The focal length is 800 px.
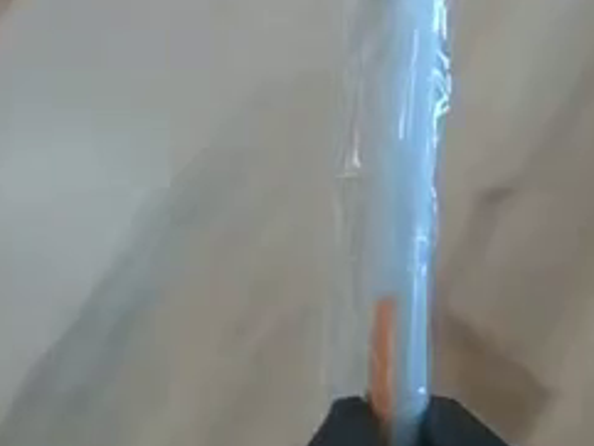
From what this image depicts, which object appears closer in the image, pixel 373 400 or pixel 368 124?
pixel 373 400

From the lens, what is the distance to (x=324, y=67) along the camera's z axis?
16.1 centimetres

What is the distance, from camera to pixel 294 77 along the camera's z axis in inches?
6.29

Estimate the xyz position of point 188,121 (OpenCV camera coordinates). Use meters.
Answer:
(-0.021, -0.019, 0.156)

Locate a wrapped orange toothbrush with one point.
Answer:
(400, 203)

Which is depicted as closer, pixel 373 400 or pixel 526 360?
pixel 373 400

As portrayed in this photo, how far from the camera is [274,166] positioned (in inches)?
6.19

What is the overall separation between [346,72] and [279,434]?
0.072 metres

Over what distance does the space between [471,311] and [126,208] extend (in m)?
0.071

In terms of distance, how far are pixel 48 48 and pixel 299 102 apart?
1.90 inches

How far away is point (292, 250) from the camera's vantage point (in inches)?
6.14

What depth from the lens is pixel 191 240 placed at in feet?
0.504

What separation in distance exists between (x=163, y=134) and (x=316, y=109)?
1.18 inches

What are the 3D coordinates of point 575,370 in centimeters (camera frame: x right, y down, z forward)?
(5.8, 3.1, 16.1)

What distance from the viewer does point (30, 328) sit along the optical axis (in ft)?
0.485

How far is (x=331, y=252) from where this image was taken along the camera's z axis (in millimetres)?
157

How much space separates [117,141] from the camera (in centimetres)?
15.4
